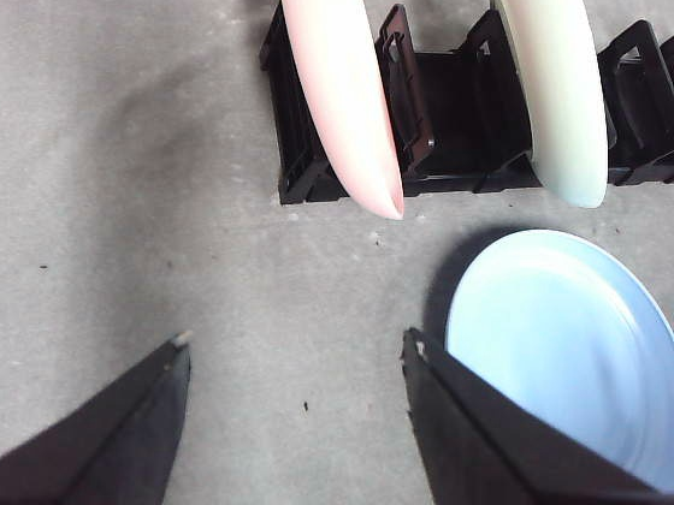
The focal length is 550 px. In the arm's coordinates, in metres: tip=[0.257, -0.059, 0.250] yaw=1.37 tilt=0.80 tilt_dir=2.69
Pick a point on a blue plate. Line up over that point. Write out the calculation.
Blue plate: at (555, 324)
Going straight down, the gripper lands at: (207, 414)
Gap right in the picture ~ 0.250 m
Gap up in the picture ~ 0.066 m
Picture right, in the arm's axes = (cos(yaw), sin(yaw)) = (cos(1.37), sin(1.37)) = (0.199, 0.980)
Picture up, in the arm's axes = (-sin(yaw), cos(yaw)) = (-0.980, 0.199)
Move = gap right * picture right + gap up * picture up = 0.250 * (0.199, 0.980) + 0.066 * (-0.980, 0.199) = (-0.015, 0.258) m
Target = tip + move = (0.257, -0.059) + (-0.015, 0.258) = (0.242, 0.199) m
Distance to move = sqrt((-0.015)**2 + 0.258**2) = 0.258 m
Lined up already (within 0.02 m)? 0.258 >= 0.02, so no
